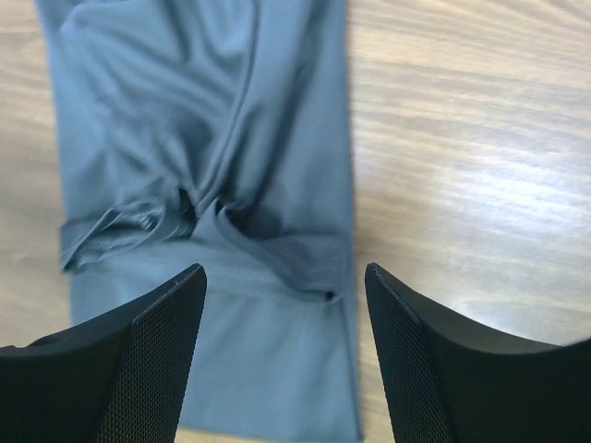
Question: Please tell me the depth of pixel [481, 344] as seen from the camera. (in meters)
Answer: Around 0.068 meters.

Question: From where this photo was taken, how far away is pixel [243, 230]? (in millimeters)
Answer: Around 242 millimeters.

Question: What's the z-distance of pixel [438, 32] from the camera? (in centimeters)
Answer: Around 19.3 centimeters.

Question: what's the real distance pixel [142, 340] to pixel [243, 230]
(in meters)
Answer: Around 0.155 meters.

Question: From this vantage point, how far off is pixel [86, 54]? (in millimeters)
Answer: Around 253 millimeters.

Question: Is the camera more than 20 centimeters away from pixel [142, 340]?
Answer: No.

